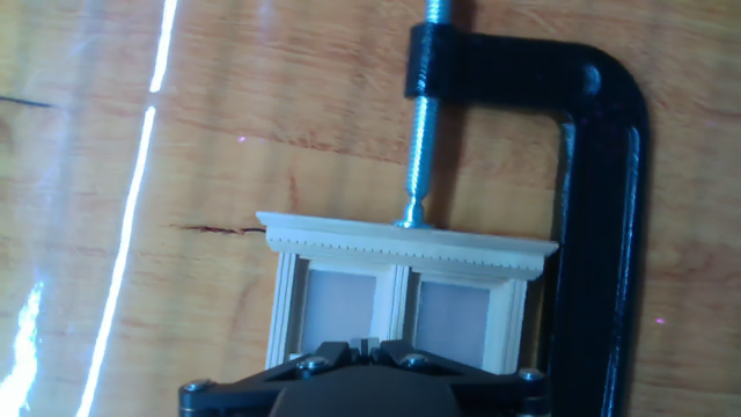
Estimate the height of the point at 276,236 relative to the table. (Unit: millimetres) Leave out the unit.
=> 19
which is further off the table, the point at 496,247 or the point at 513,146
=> point at 496,247
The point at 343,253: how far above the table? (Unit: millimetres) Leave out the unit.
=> 17
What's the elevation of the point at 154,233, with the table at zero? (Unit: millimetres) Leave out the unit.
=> 0
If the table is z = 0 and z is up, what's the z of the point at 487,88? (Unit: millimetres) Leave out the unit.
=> 18
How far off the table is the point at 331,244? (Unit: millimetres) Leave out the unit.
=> 19
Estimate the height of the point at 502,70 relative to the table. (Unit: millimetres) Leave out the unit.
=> 17
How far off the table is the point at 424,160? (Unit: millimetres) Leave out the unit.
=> 19
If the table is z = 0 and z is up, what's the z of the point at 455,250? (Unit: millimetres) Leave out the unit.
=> 20
